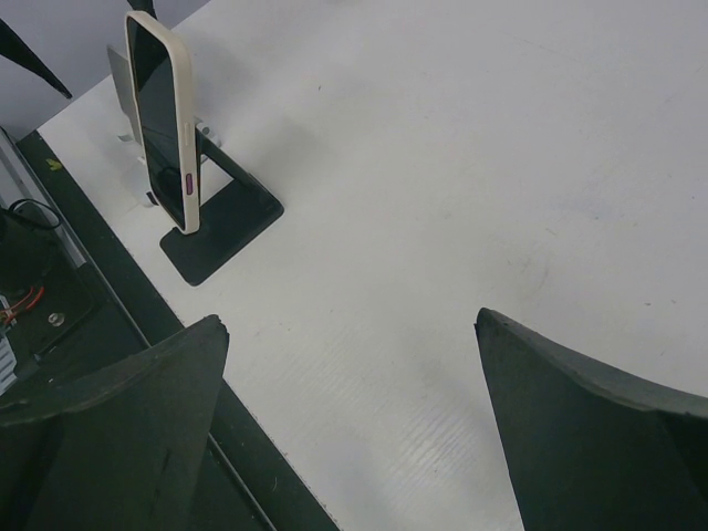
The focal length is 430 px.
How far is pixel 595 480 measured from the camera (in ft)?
0.253

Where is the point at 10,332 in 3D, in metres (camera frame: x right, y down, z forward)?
(-0.334, 0.059, 0.413)

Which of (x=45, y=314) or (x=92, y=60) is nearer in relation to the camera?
(x=45, y=314)

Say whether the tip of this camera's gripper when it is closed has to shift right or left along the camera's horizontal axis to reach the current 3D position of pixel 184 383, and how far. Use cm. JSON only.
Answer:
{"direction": "left", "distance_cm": 4.3}

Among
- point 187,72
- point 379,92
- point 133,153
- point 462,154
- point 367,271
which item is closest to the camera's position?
point 187,72

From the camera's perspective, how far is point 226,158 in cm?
36.1

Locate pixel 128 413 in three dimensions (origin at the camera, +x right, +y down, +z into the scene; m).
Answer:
(-0.045, 0.028, 0.085)

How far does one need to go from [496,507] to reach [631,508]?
0.763 ft

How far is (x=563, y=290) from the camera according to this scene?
32.3 cm

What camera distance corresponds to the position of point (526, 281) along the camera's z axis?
33.2cm

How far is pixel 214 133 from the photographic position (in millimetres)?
491

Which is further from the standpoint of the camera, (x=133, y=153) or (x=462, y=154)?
(x=133, y=153)

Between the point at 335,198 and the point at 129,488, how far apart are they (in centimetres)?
34.4

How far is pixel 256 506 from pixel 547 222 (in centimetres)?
30.9

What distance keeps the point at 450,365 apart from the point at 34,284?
405 mm

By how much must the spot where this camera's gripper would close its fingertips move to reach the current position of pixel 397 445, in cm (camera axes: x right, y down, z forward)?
(3.1, 10.4, 15.0)

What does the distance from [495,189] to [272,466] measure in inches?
11.33

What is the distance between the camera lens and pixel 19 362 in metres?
0.395

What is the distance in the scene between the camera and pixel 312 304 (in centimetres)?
36.4

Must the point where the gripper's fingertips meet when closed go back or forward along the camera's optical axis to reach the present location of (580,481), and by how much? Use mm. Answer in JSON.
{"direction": "back", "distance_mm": 67}

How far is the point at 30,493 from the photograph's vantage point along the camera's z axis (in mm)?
61

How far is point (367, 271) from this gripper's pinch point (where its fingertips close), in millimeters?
218

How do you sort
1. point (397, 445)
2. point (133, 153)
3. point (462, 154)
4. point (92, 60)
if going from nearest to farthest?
point (397, 445) < point (462, 154) < point (133, 153) < point (92, 60)

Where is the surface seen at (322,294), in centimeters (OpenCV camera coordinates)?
(-2.8, 2.0, 36.6)

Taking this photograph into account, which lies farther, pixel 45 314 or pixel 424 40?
pixel 424 40

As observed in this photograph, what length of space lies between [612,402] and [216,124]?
51.0 centimetres

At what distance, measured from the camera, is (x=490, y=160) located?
391mm
